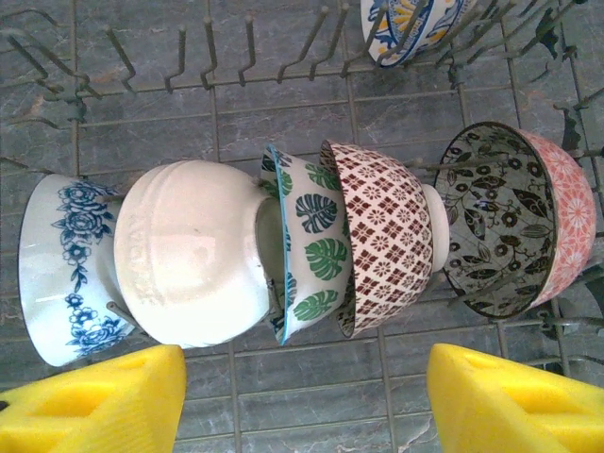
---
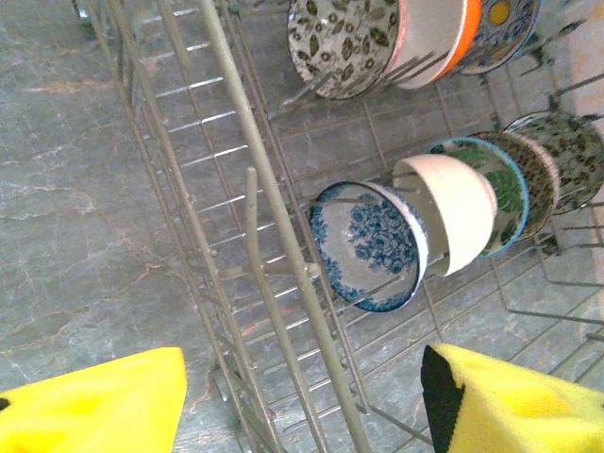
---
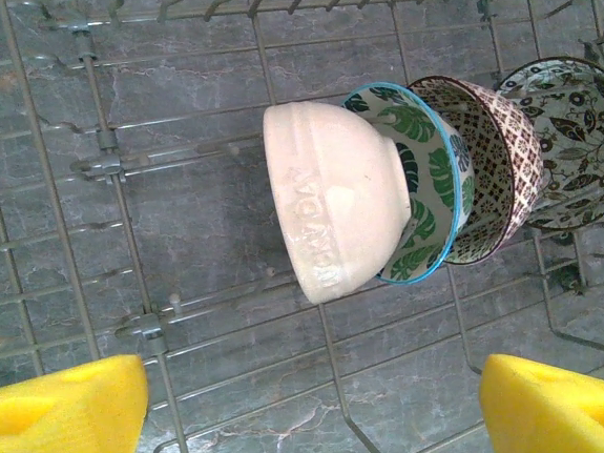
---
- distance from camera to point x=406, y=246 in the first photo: 17.6 cm
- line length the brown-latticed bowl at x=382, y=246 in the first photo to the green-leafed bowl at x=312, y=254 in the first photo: 3.4 cm
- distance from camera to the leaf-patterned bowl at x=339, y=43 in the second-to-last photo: 36.0 cm
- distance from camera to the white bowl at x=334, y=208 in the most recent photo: 18.6 cm
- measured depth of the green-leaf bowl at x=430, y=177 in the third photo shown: 27.1 cm
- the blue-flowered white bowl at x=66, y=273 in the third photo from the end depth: 18.2 cm
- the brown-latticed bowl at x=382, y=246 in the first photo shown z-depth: 17.1 cm
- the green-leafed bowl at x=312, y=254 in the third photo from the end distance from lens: 18.2 cm
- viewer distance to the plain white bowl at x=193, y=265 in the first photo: 18.0 cm
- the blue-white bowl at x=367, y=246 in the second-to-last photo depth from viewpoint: 34.0 cm
